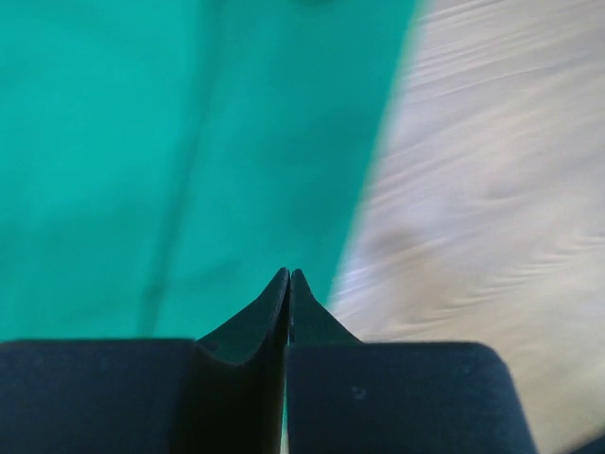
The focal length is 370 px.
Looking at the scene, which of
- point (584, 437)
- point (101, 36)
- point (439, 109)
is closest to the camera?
point (101, 36)

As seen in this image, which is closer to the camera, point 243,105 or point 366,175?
point 243,105

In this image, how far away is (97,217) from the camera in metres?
0.21

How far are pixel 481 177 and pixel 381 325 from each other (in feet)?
0.43

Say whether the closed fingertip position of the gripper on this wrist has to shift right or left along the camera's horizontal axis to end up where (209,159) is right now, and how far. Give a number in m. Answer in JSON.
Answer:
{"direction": "left", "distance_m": 0.050}

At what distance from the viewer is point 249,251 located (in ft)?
0.76

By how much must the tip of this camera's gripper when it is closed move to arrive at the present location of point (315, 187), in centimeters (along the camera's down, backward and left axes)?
(-4.7, -8.7, -1.3)

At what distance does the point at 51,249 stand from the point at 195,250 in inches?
3.08

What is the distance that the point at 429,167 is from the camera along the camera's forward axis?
0.846 feet

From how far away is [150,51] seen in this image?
0.20 m

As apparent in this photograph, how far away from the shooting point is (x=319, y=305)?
104mm

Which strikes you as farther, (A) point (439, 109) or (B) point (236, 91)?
(A) point (439, 109)

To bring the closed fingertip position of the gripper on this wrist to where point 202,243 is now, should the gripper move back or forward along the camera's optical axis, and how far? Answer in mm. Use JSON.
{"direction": "forward", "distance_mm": 76}

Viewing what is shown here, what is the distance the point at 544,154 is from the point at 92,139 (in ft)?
1.02

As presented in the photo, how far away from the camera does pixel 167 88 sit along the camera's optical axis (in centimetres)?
21.0

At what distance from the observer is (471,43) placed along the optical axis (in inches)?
9.95

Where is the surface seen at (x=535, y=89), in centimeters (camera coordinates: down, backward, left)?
(-10.5, -27.1, -17.1)

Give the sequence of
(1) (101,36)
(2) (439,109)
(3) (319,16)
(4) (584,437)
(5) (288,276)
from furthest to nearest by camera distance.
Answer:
1. (4) (584,437)
2. (2) (439,109)
3. (3) (319,16)
4. (1) (101,36)
5. (5) (288,276)

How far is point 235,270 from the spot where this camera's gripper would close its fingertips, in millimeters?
92

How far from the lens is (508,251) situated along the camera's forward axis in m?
0.28

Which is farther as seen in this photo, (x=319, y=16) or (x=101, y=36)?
(x=319, y=16)

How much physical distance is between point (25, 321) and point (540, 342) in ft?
1.22

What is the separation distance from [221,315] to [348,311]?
0.283ft

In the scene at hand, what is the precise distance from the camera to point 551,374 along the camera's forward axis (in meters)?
0.31

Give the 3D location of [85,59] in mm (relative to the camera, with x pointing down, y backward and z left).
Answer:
(-93, -198, 119)

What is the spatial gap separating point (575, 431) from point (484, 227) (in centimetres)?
22.1

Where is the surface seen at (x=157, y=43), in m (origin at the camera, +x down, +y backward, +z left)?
(-0.106, -0.205, 0.083)
